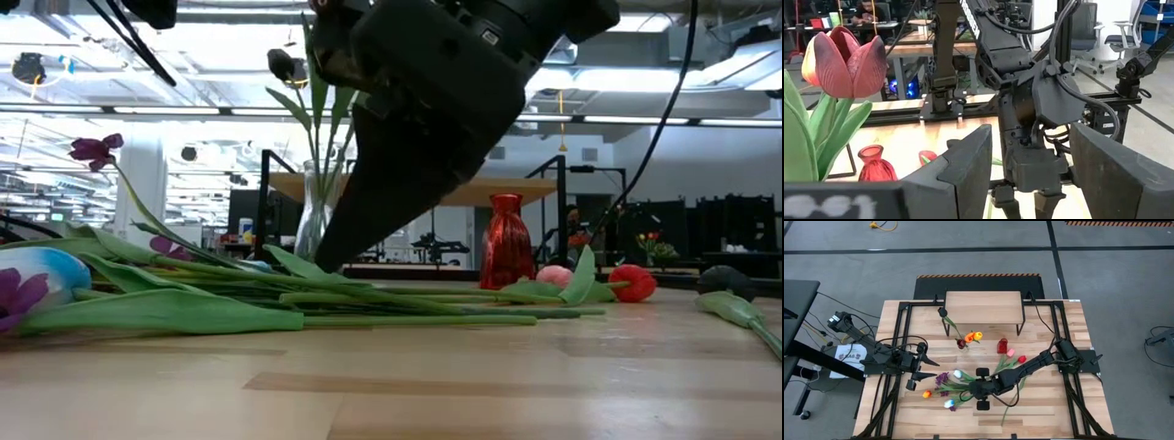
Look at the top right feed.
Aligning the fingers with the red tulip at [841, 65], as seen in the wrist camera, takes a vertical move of 1.5 cm up.
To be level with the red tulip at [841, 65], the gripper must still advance 6.4 cm.
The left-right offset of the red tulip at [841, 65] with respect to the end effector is 12.2 cm to the left.
